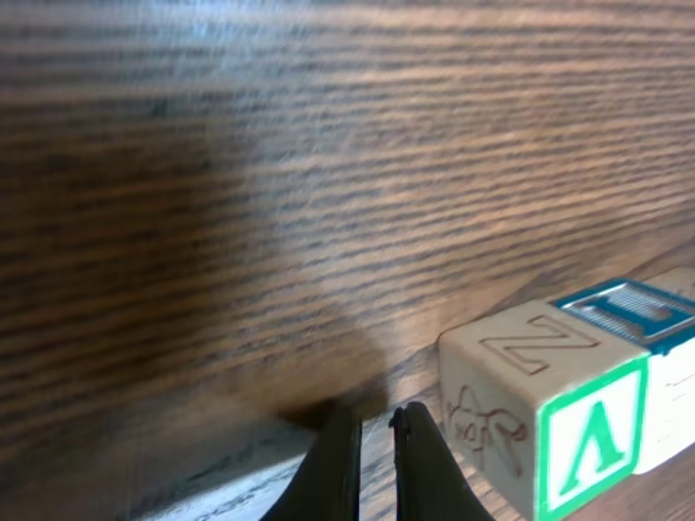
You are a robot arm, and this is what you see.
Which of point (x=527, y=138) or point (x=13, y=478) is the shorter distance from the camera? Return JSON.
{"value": "point (x=13, y=478)"}

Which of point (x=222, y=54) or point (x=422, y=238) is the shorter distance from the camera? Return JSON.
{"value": "point (x=222, y=54)"}

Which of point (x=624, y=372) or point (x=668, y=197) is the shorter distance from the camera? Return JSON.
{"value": "point (x=624, y=372)"}

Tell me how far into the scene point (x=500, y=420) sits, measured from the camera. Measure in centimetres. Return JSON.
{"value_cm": 8.7}

